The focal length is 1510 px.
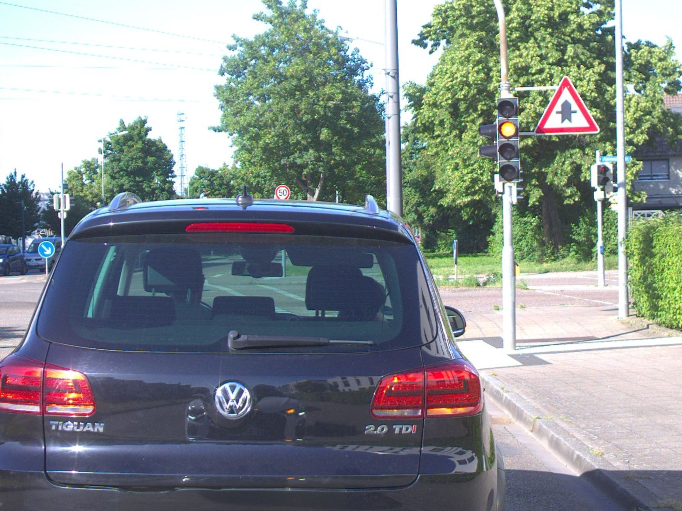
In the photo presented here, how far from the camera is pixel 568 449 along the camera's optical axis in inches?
426

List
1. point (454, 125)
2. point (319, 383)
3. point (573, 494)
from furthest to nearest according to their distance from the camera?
point (454, 125), point (573, 494), point (319, 383)

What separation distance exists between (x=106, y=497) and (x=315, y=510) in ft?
2.11

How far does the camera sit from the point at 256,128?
6732 centimetres

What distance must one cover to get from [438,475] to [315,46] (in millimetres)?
64532

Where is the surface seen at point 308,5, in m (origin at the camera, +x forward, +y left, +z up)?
(69.73, 1.48, 11.48)

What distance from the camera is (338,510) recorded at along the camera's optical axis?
4.61 metres

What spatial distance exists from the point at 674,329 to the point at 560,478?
11717 millimetres

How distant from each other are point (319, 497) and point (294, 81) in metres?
63.8

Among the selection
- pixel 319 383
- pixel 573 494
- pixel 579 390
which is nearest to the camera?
pixel 319 383

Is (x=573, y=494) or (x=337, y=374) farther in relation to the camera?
(x=573, y=494)

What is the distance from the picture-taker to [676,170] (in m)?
71.3

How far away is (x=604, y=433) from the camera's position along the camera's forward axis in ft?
36.6

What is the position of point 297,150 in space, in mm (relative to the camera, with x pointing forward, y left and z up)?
(67489, 1936, 4680)

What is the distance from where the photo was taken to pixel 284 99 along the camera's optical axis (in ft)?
217

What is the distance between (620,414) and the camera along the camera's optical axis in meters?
12.3

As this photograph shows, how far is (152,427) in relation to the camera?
4.69 meters

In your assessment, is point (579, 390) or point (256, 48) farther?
point (256, 48)

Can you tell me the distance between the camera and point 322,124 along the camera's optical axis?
67.5 m

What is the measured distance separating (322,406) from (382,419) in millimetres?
194

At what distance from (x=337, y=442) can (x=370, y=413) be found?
15 centimetres

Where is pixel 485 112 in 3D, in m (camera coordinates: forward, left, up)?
(49.17, -4.71, 4.63)
